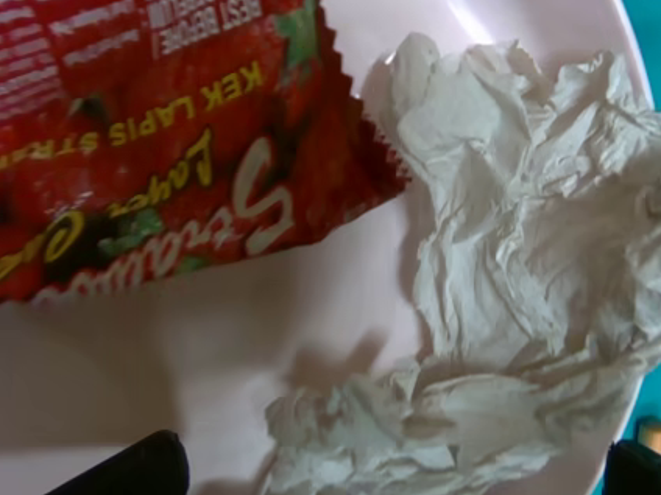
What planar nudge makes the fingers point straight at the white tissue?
right 1.4 inches, up 1.8 inches
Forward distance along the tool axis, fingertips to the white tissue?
0.4 inches
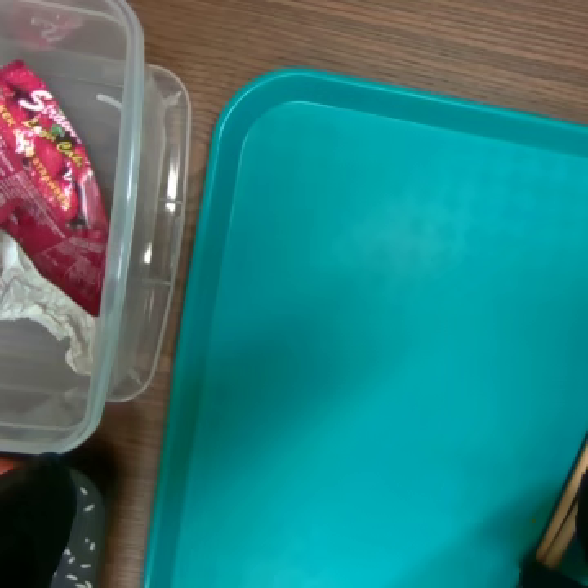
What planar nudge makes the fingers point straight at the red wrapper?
left 6.6 inches, up 1.2 inches
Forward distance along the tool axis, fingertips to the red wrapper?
8.2 inches
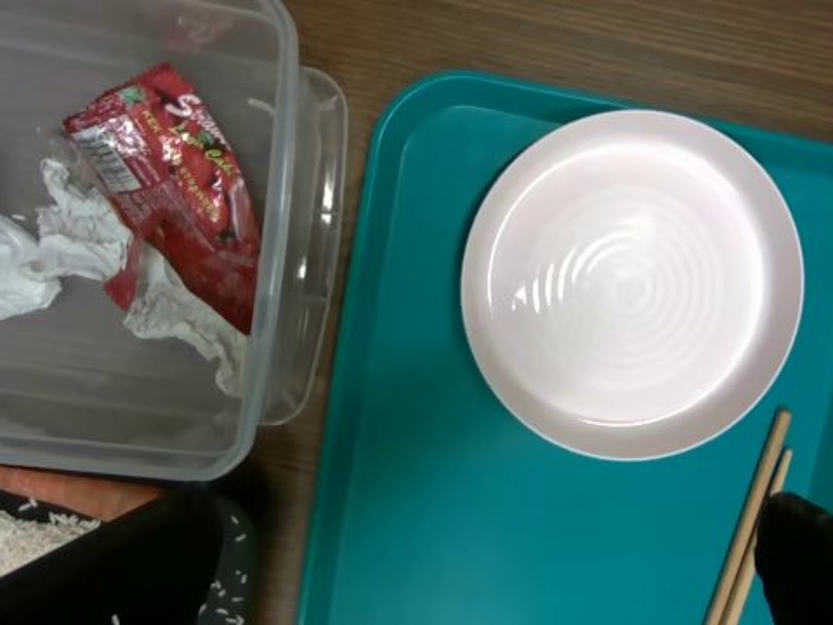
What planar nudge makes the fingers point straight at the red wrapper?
left 6.5 inches, up 1.2 inches
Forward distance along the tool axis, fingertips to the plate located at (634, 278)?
8.8 inches
